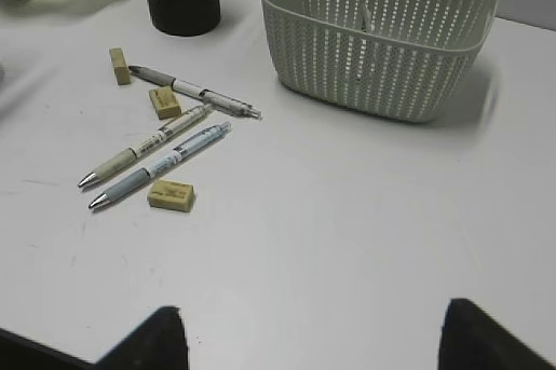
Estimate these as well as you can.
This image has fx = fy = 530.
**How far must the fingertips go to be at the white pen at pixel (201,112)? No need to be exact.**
415mm

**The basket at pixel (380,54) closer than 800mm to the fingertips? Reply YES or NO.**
YES

